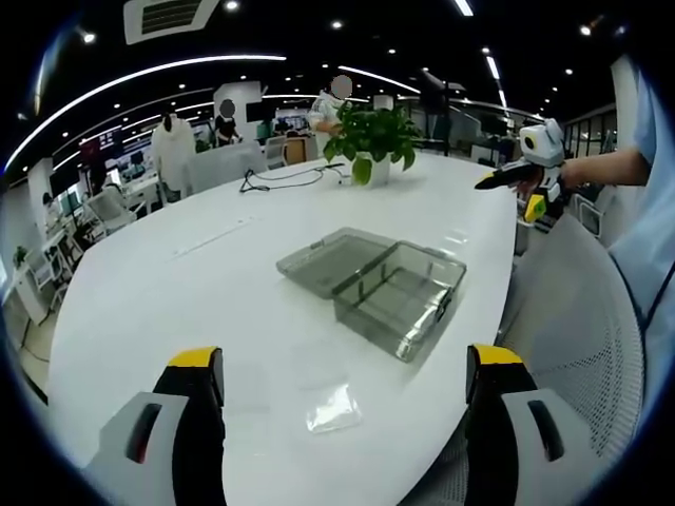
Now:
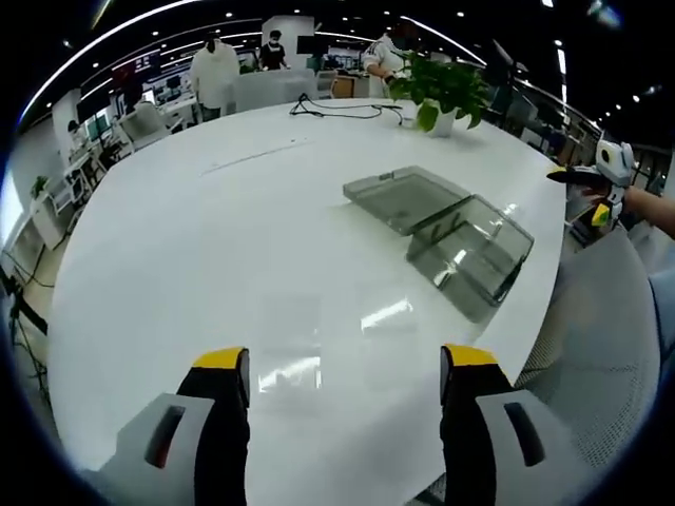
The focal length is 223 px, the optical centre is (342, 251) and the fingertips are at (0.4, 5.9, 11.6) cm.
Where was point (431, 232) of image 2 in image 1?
[357, 290]
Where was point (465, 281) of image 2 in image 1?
[396, 327]
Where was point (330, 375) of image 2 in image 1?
[277, 429]
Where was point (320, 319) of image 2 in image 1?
[264, 384]
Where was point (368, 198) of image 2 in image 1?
[299, 270]
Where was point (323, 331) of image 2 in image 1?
[267, 393]
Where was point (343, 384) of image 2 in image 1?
[288, 435]
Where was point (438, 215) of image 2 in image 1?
[360, 273]
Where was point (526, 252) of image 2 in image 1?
[457, 281]
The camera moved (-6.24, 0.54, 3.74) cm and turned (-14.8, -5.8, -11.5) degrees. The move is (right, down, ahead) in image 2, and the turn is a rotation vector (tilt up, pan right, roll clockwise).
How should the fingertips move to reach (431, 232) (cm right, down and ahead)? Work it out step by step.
In image 1: (357, 290)
Lens distortion: too large to triangulate
Depth: about 25.6 cm
Right of the camera: about 10.9 cm
Down from the camera: about -2.4 cm
Offset = (right, down, depth) - fingertips = (10.9, -2.4, 25.6) - (0.4, 5.9, 11.6) = (10.5, -8.3, 14.0) cm
Between the fingers? no
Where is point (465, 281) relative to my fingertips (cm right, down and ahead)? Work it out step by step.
In image 1: (396, 327)
Lens distortion: too large to triangulate
Depth: about 18.0 cm
Right of the camera: about 11.2 cm
Down from the camera: about 2.7 cm
Offset = (right, down, depth) - fingertips = (11.2, 2.7, 18.0) - (0.4, 5.9, 11.6) = (10.8, -3.2, 6.4) cm
Between the fingers? no
